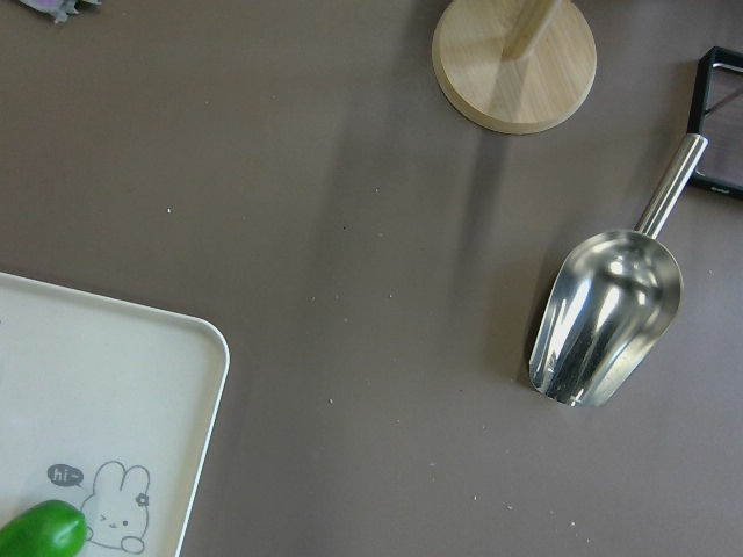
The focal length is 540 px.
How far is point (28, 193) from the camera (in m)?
0.451
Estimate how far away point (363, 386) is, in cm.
43.7
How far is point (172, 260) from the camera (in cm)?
44.8
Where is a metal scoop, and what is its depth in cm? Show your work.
Position in the image: (615, 298)
Edges: (589, 239), (677, 308)
Size in pixels = √((677 - 589)² + (308 - 239)²) = 112 px
Real size ≈ 8.6 cm
Depth = focal length × real size / size in pixels = 540 × 8.6 / 112 = 41.5 cm
